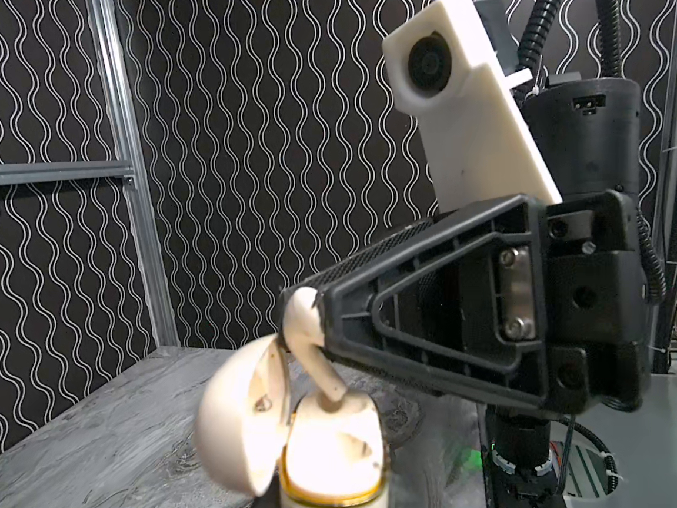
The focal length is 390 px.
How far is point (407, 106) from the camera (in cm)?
16.0
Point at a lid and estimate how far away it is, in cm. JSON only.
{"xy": [242, 427], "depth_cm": 7.2}
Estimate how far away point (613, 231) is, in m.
0.13
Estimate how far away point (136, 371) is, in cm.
83.6
